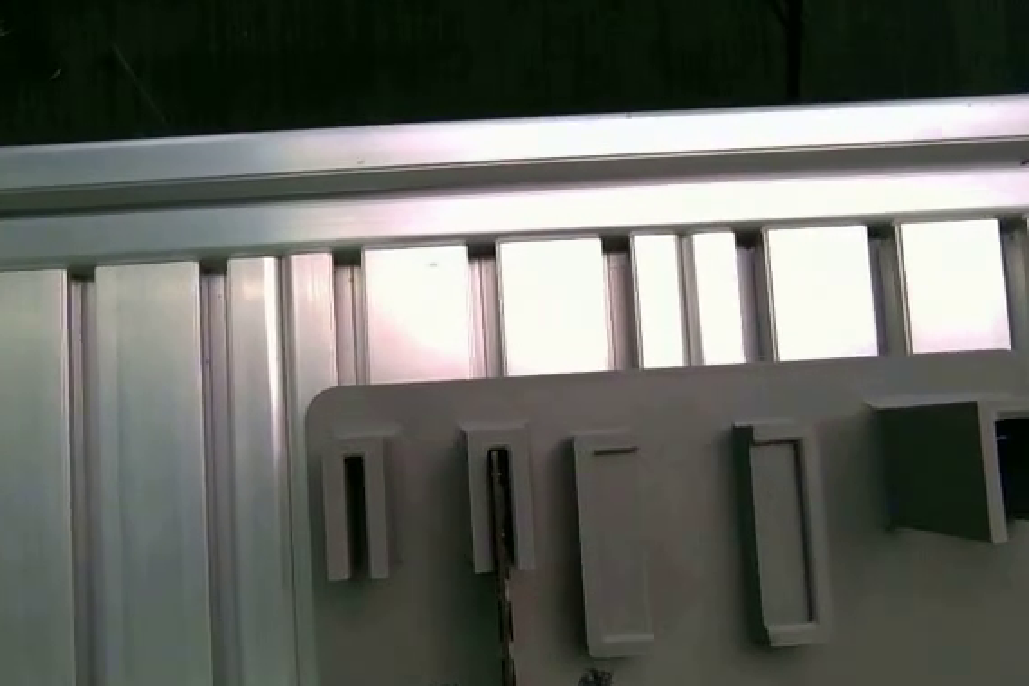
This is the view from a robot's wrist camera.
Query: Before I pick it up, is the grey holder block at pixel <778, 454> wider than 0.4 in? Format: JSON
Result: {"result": true}
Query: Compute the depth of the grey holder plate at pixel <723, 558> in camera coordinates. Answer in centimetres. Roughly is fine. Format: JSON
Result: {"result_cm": 20}
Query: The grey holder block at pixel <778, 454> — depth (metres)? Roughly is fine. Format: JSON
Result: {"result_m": 0.19}
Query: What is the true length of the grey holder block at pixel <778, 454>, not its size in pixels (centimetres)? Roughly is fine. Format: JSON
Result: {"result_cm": 6}
